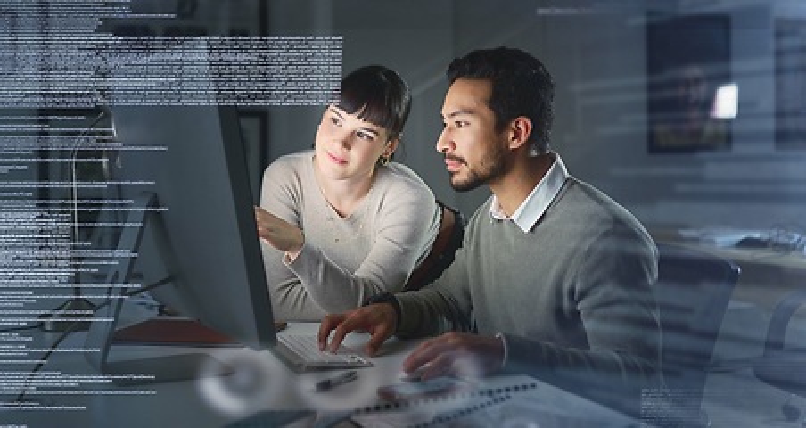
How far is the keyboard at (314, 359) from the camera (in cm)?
157.3
